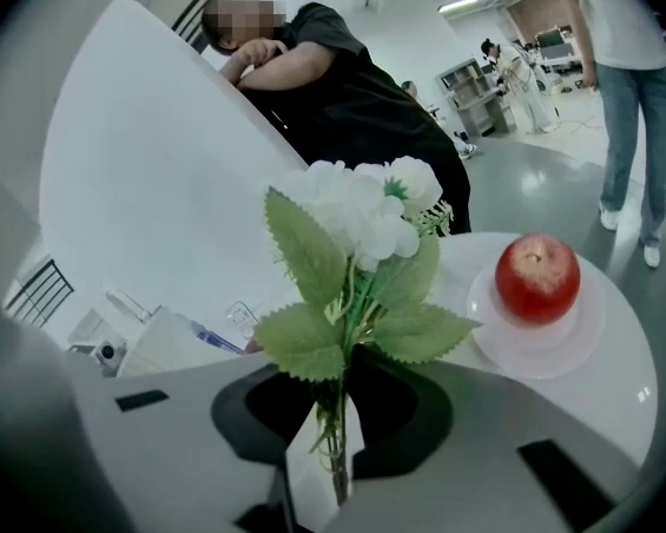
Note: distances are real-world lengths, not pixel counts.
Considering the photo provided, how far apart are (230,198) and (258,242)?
133 mm

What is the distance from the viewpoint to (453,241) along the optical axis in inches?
10.53

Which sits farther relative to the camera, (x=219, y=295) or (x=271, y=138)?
(x=219, y=295)

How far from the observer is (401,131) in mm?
352

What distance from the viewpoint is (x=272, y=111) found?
35.1 cm

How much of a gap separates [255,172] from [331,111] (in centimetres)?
23.4

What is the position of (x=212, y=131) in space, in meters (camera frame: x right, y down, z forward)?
(-0.271, -0.297, 0.290)

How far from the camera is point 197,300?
59.6cm

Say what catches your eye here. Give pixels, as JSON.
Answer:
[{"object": "small plate", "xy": [568, 340]}, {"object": "flowers", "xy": [361, 241]}]

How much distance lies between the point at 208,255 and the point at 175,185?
221 mm

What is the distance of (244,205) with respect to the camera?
0.389 meters

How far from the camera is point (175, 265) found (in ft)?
1.661

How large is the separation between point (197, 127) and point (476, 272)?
23.73 inches

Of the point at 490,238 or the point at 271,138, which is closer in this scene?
the point at 490,238

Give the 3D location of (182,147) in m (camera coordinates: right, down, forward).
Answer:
(-0.356, -0.272, 0.291)

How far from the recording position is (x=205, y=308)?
621 millimetres

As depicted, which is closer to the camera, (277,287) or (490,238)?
(490,238)

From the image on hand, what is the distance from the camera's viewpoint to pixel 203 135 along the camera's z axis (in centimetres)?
28.9
